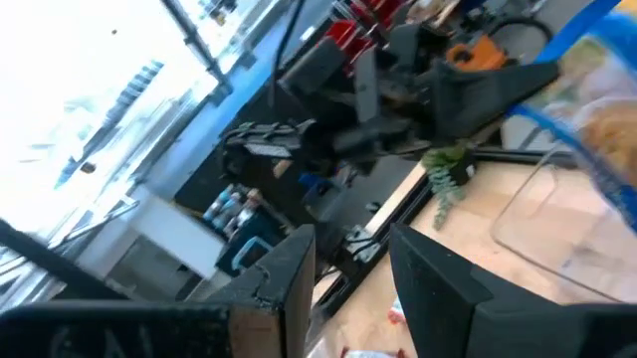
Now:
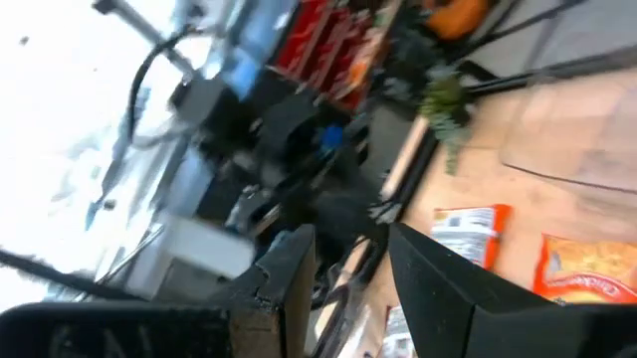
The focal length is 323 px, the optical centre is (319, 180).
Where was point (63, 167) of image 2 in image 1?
[51, 118]
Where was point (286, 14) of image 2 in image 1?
[312, 28]
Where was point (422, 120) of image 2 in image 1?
[422, 169]
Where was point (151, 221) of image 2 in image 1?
[127, 193]
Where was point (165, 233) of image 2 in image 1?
[138, 208]
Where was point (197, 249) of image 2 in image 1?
[166, 233]
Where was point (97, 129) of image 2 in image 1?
[97, 91]
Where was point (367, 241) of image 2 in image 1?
[339, 273]
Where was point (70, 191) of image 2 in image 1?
[52, 143]
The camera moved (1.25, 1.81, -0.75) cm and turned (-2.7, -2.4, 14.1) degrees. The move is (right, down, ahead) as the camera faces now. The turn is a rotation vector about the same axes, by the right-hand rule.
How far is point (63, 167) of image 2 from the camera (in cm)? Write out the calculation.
Same point in image 1: (51, 118)
Lens distortion: small
Corrected for the turn = (51, 118) rotated by (2.7, 2.4, -14.1) degrees = (63, 169)
Parallax in y = 169 - 167 = 2 px, too small to triangulate
Depth ≈ 319.6 cm
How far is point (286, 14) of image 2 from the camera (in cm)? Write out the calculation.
Same point in image 1: (312, 28)
Lens distortion: small
Corrected for the turn = (312, 28) rotated by (2.7, 2.4, -14.1) degrees = (286, 14)
Parallax in x = 286 - 286 = 0 px, too small to triangulate
Depth ≈ 406.5 cm
